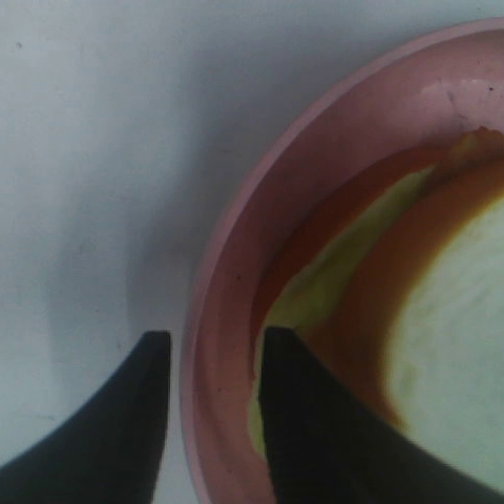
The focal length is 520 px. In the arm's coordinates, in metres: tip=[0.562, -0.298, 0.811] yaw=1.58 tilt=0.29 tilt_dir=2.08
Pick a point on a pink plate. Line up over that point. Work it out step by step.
Pink plate: at (227, 316)
Spot straight below the gripper: (190, 325)
Error right in the image ≈ 0.015 m
Error up in the image ≈ -0.004 m
Image right, in the arm's axes = (cos(yaw), sin(yaw)) = (cos(1.58), sin(1.58)) = (-0.009, 1.000)
Image up, in the arm's axes = (-sin(yaw), cos(yaw)) = (-1.000, -0.009)
Move = error right · image right + error up · image up = 0.015 · (-0.009, 1.000) + (-0.004) · (-1.000, -0.009) = (0.004, 0.015) m
New position = tip + move = (0.562, -0.298) + (0.004, 0.015) = (0.566, -0.283) m
Length of the move = √(0.004² + 0.015²) = 0.016 m
Lined up to begin with (within 0.02 m)? 0.016 < 0.02, so yes
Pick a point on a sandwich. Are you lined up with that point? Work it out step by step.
Sandwich: at (468, 316)
Spot straight below the gripper: (190, 325)
Error right in the image ≈ 0.071 m
Error up in the image ≈ 0.004 m
Image right, in the arm's axes = (cos(yaw), sin(yaw)) = (cos(1.58), sin(1.58)) = (-0.009, 1.000)
Image up, in the arm's axes = (-sin(yaw), cos(yaw)) = (-1.000, -0.009)
Move = error right · image right + error up · image up = 0.071 · (-0.009, 1.000) + 0.004 · (-1.000, -0.009) = (-0.005, 0.071) m
New position = tip + move = (0.562, -0.298) + (-0.005, 0.071) = (0.557, -0.227) m
Length of the move = √((-0.005)² + 0.071²) = 0.071 m
Lined up (within 0.02 m)? 0.071 ≥ 0.02, so no
